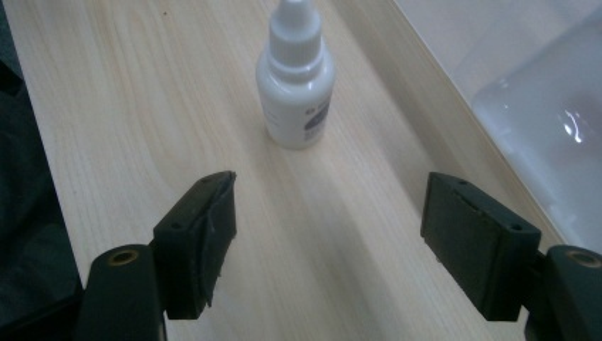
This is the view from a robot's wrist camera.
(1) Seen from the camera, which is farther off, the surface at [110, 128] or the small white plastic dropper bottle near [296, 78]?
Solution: The surface at [110, 128] sits farther back.
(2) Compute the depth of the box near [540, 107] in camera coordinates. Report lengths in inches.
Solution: I'd estimate 4.0 in.
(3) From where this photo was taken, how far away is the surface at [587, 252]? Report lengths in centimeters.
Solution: It's 6.5 cm away.
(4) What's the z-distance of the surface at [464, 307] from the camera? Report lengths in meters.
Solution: 0.141 m, roughly.
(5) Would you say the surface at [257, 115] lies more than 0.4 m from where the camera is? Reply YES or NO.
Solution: NO
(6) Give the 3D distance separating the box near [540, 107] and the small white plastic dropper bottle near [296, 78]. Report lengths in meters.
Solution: ~0.082 m
